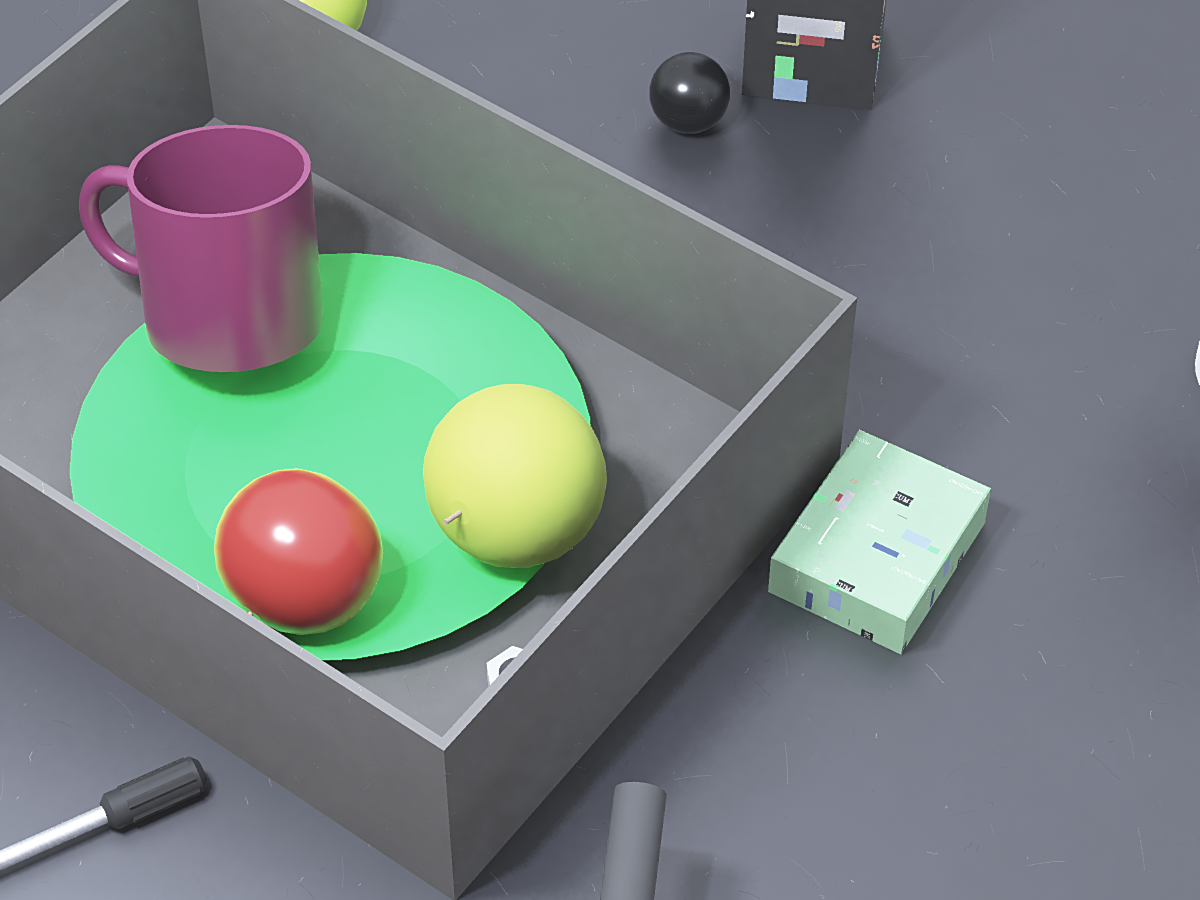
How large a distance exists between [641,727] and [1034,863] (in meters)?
0.184

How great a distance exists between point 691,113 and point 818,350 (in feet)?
0.838

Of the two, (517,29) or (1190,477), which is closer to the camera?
(1190,477)

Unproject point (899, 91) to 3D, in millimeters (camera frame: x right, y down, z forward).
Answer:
(161, -193, 1548)

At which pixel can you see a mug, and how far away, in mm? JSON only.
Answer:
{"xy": [223, 262], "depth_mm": 1331}

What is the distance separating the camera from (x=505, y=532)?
4.187ft

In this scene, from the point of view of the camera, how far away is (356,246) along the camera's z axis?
57.97 inches

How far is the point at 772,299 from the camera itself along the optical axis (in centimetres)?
132.8

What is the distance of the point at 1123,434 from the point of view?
1.401 meters

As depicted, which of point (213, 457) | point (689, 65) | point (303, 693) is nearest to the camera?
point (303, 693)

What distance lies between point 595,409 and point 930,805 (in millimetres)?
268

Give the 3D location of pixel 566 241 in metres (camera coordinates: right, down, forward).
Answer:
(-0.016, -0.102, 1.401)

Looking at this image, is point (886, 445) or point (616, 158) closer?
point (886, 445)

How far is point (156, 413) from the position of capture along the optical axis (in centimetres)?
139.0

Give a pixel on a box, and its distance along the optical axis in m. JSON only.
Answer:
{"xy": [879, 541], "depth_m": 1.324}

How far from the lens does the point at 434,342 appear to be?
55.94 inches

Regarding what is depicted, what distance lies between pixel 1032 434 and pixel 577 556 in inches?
9.22

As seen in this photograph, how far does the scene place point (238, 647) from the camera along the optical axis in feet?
3.949

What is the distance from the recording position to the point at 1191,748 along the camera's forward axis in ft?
4.226
